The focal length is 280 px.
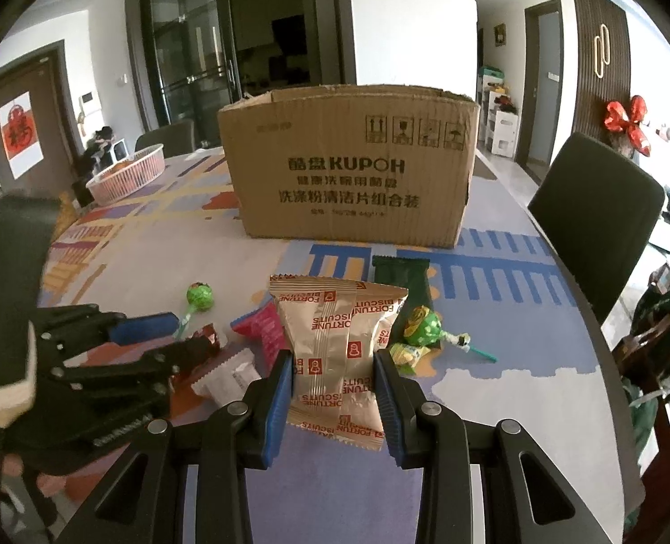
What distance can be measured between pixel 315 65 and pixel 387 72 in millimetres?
503

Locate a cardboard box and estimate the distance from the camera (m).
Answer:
[352,168], 0.225 m

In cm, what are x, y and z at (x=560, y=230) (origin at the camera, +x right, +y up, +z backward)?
(57.3, 11.3, -51.9)

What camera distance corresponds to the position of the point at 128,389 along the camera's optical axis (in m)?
0.094

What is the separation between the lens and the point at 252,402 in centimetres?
7.7

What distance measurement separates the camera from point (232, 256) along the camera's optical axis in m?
0.283

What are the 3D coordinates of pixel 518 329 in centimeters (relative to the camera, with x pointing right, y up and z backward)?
(15.0, -4.6, -18.5)

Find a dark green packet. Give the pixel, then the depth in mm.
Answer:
[403,277], 223 mm

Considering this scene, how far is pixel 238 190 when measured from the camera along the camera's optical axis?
0.855ft

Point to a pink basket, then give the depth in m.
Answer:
(129, 177), 0.505 m

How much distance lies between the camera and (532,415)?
0.131 m

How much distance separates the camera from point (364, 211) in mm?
254

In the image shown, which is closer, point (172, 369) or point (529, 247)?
point (172, 369)

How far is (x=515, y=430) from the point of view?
0.056 meters

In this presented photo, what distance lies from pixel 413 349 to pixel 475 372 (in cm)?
5.1

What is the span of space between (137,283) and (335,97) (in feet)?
0.942

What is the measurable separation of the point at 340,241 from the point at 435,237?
0.097 m

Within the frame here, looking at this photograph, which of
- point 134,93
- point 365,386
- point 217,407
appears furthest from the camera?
point 134,93

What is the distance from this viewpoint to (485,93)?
273.2 centimetres

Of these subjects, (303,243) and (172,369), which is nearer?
(172,369)
